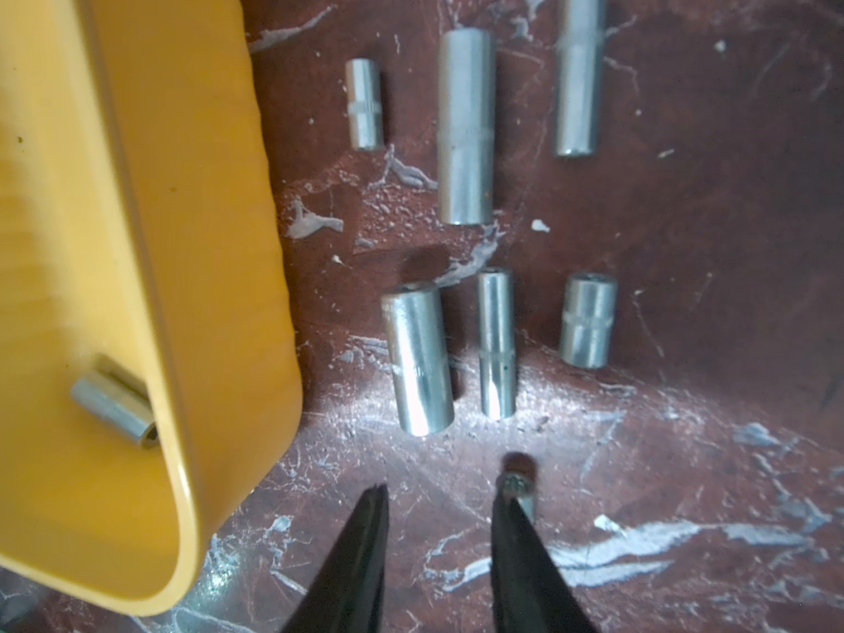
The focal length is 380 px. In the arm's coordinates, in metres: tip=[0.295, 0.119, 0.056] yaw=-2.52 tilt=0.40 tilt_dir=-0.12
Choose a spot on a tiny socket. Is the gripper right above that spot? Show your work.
Tiny socket: pixel (514, 483)
Where the gripper would land: (476, 413)
Gap right in the picture ≈ 0.015 m
Gap up in the picture ≈ -0.022 m
Picture right, in the arm's axes = (cos(yaw), sin(yaw)) = (cos(-2.52), sin(-2.52)) = (-0.813, -0.582)
Picture up, in the arm's axes = (-sin(yaw), cos(yaw)) = (0.582, -0.813)
Move = gap right × picture right + gap up × picture up = 0.015 × (-0.813, -0.582) + (-0.022) × (0.582, -0.813) = (-0.025, 0.009) m
Goal = tip + move = (0.295, 0.119) + (-0.025, 0.009) = (0.270, 0.128) m
Length of the move = √((-0.025)² + 0.009²) = 0.027 m
Lined up (within 0.02 m)? 0.027 ≥ 0.02, so no
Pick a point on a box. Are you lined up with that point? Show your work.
Box: pixel (186, 196)
Where the gripper would land: (476, 413)
Gap right in the picture ≈ -0.069 m
Gap up in the picture ≈ 0.072 m
Picture right, in the arm's axes = (cos(yaw), sin(yaw)) = (cos(-2.52), sin(-2.52)) = (-0.813, -0.582)
Picture up, in the arm's axes = (-sin(yaw), cos(yaw)) = (0.582, -0.813)
Move = gap right × picture right + gap up × picture up = -0.069 × (-0.813, -0.582) + 0.072 × (0.582, -0.813) = (0.098, -0.018) m
Goal = tip + move = (0.295, 0.119) + (0.098, -0.018) = (0.393, 0.101) m
Length of the move = √(0.098² + (-0.018)²) = 0.100 m
Lined up (within 0.02 m)? 0.100 ≥ 0.02, so no
